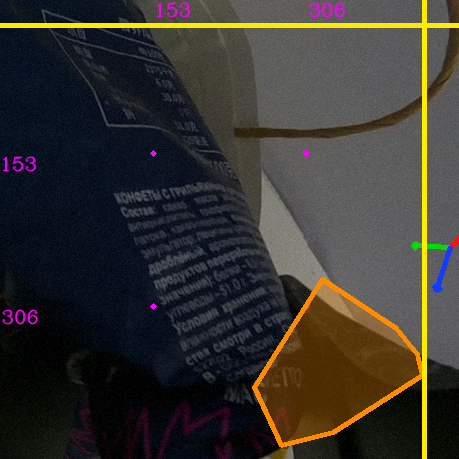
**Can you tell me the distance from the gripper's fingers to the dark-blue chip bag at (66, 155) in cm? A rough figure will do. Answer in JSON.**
{"estimate_cm": 7}

